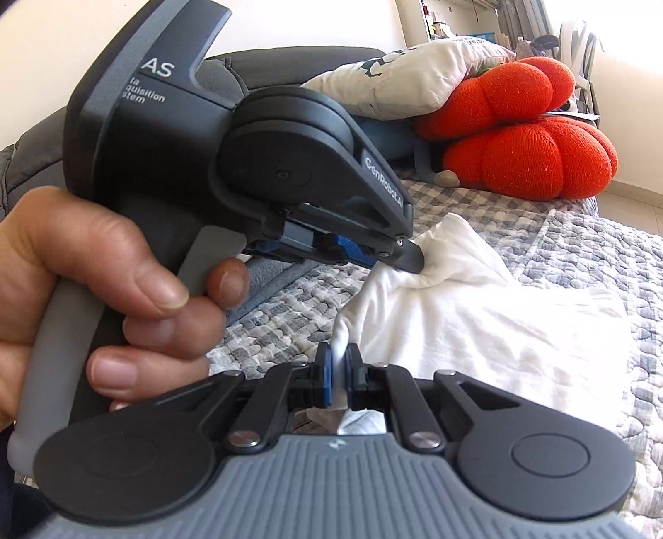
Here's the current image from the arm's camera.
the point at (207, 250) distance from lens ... 10.5 cm.
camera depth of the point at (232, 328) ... 29.2 cm.
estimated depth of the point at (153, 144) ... 6.9 cm.
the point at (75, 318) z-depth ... 6.8 cm.
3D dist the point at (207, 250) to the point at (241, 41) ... 97.1 cm.
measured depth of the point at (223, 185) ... 9.1 cm.
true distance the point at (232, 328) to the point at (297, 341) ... 8.1 cm.
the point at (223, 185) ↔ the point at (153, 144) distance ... 2.8 cm.
